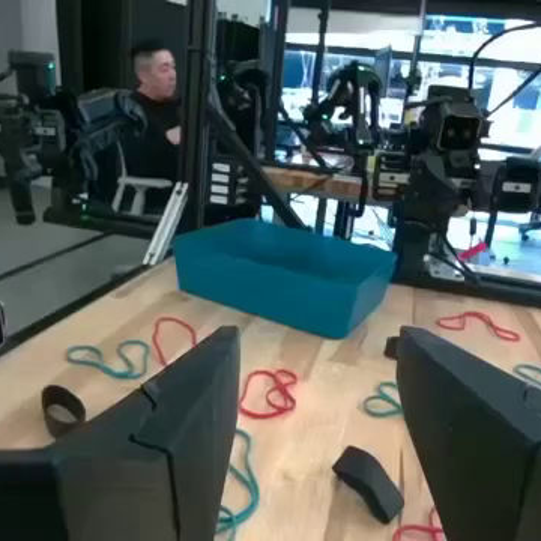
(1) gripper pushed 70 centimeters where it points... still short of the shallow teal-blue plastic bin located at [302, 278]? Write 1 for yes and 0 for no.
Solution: 0
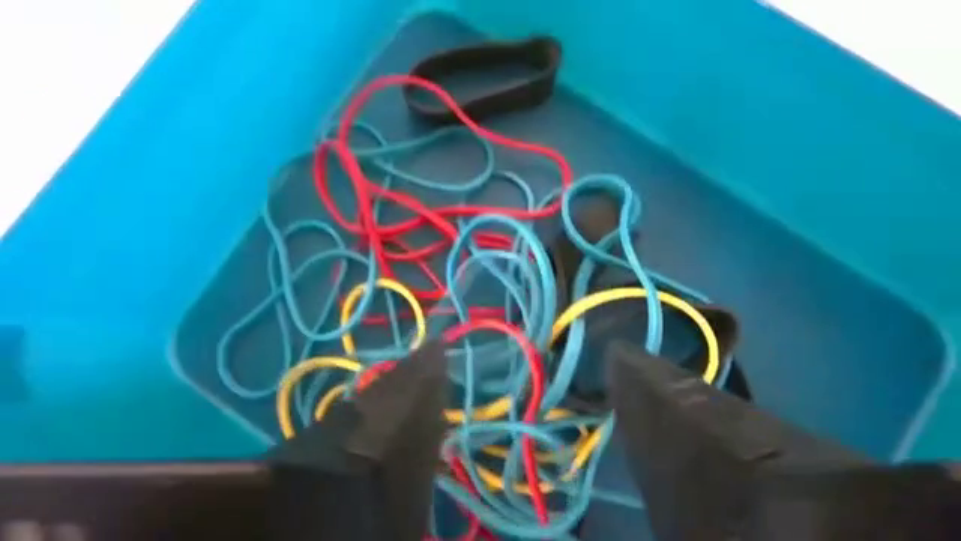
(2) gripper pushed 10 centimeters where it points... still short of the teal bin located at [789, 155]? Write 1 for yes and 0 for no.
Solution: 0
